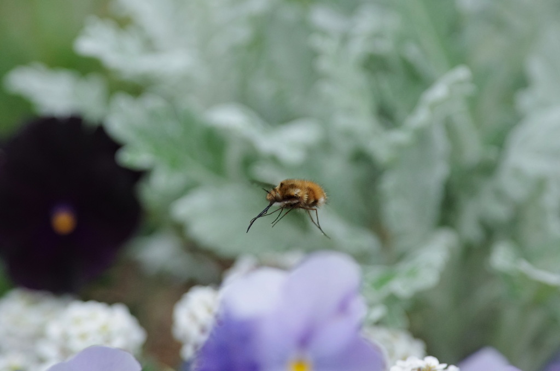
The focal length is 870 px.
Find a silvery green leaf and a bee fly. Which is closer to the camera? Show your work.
Silvery green leaf: pixel (243, 204), depth ≈ 22.9 cm
Bee fly: pixel (294, 200), depth ≈ 13.8 cm
Depths: 13.8 < 22.9
Answer: bee fly
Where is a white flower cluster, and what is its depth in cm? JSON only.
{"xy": [194, 318], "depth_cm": 18.2}
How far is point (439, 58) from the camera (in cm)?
23.7
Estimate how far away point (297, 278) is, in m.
0.149
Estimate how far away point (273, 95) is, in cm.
26.2
